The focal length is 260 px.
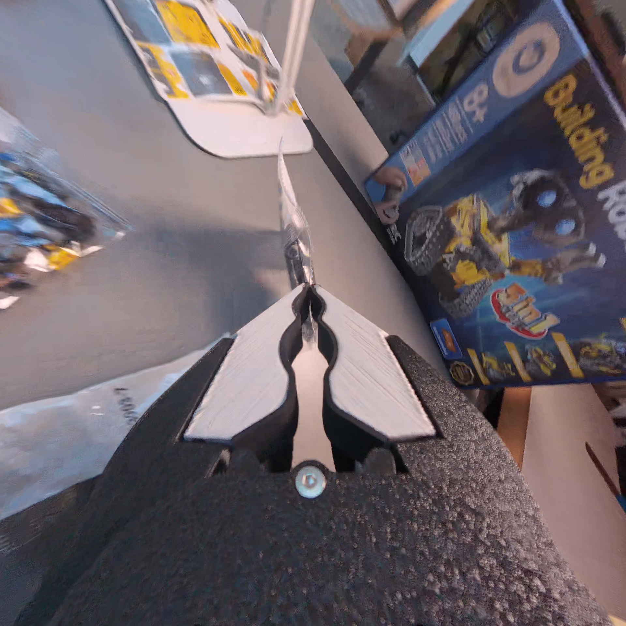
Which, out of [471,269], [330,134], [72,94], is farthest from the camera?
[330,134]

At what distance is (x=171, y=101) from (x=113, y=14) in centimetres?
8.7

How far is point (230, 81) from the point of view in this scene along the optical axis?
277mm

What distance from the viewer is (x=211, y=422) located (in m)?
0.067

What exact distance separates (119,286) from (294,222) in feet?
0.422

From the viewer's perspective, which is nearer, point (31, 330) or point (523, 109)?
point (31, 330)

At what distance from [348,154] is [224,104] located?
0.186 metres

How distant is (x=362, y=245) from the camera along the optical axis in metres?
0.343

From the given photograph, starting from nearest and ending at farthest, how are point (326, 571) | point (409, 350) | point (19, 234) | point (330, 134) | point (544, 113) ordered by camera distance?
point (326, 571)
point (409, 350)
point (19, 234)
point (544, 113)
point (330, 134)

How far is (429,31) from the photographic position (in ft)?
8.930

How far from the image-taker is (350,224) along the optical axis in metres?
0.342

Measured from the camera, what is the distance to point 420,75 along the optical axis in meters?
3.027

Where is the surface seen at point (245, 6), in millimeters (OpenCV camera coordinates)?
(-92, -418, 358)

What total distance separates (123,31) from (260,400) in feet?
1.178

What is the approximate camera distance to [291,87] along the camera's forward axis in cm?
27.9

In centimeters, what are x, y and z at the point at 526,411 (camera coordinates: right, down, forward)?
(25.8, 12.0, 31.8)

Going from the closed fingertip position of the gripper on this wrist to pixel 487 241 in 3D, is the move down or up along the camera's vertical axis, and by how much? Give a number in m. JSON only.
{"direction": "up", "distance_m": 0.061}

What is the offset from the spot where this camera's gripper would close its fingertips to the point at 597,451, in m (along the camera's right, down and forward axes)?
(0.438, 0.229, 0.253)

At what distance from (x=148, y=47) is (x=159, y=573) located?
376mm

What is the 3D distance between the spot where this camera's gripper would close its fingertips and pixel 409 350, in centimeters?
7.6

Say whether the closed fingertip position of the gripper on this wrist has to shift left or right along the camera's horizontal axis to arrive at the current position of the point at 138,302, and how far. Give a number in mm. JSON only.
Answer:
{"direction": "left", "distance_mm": 122}

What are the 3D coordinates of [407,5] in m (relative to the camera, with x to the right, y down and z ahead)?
(0.052, -0.171, 0.146)

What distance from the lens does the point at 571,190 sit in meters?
0.224

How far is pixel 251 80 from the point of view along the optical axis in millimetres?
298

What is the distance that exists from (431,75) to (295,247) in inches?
165.65

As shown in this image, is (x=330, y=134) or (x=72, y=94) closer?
(x=72, y=94)

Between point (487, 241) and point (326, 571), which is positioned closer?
point (326, 571)
